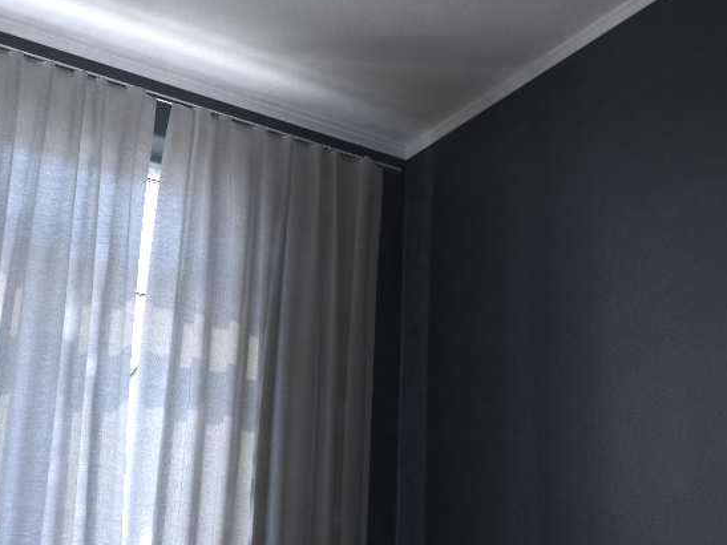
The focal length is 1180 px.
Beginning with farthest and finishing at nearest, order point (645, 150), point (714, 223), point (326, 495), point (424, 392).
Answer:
point (424, 392) → point (326, 495) → point (645, 150) → point (714, 223)

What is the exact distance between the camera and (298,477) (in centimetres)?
421

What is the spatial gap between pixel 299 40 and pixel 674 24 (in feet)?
4.50

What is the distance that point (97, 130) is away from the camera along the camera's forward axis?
418cm

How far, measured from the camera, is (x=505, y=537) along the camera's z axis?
13.2 feet

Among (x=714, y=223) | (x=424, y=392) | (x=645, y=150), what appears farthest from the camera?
(x=424, y=392)

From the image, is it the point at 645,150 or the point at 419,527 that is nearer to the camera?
the point at 645,150

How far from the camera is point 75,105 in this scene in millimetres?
4170

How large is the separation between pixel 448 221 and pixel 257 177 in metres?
0.82

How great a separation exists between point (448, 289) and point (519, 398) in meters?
0.69

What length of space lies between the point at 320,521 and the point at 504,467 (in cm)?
69

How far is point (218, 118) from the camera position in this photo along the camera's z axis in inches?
177

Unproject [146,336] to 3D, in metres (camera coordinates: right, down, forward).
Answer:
(-0.75, 0.22, 4.10)

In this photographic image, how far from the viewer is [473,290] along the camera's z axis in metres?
4.51

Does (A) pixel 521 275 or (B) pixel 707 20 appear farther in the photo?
(A) pixel 521 275

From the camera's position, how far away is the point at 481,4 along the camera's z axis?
413cm

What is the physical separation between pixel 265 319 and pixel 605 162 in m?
1.36

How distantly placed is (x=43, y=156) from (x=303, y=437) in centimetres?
134

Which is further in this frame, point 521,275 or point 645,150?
point 521,275

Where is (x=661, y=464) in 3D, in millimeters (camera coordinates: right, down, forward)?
(890, 574, 3473)

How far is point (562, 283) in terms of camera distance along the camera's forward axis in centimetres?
406

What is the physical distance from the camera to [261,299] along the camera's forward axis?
4385 mm

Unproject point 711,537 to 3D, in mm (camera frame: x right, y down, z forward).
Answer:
(976, 743, 3247)
